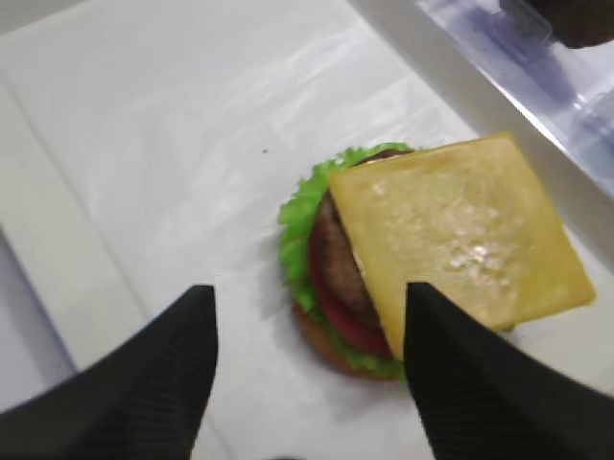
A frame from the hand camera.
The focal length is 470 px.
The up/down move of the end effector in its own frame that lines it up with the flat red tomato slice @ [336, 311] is 0.041 m down.
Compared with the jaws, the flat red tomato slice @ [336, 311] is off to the right.
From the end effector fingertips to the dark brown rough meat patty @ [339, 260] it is 0.072 m.
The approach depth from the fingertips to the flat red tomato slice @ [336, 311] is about 0.063 m.
